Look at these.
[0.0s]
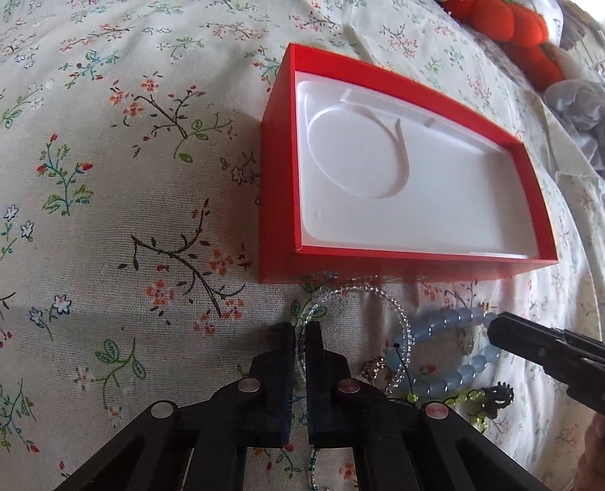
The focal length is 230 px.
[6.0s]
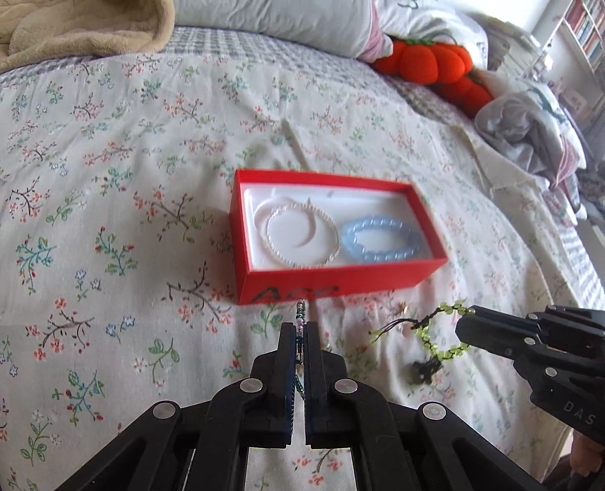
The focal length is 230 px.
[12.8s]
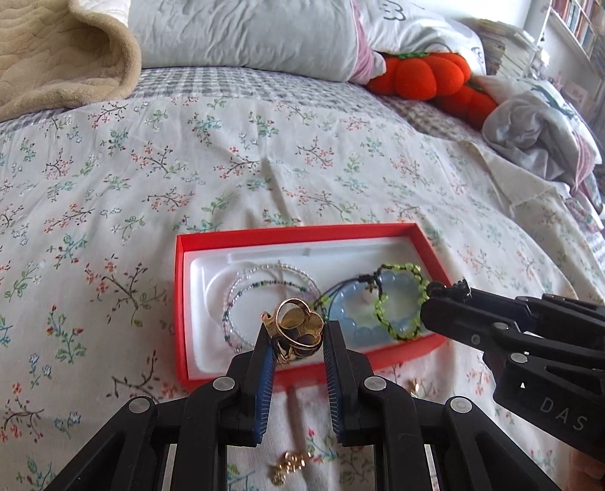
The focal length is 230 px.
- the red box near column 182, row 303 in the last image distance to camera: 6 inches
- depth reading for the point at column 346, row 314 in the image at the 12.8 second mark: 7 inches
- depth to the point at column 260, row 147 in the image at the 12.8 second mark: 14 inches
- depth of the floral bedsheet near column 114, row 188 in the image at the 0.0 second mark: 4 inches
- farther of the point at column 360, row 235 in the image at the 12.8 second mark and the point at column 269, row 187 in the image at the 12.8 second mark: the point at column 269, row 187 in the image at the 12.8 second mark
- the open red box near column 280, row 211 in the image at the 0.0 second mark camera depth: 3 inches
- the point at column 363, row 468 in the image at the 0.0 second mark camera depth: 2 inches
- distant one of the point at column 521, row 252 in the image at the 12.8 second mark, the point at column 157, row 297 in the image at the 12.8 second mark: the point at column 521, row 252 in the image at the 12.8 second mark
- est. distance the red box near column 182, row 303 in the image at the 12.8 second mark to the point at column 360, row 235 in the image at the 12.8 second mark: 5 inches
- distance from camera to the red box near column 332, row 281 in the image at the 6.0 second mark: 8 inches
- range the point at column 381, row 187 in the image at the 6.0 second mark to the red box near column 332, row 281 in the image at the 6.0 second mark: 5 inches
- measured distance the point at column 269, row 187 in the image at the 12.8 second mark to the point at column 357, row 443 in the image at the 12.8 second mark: 11 inches
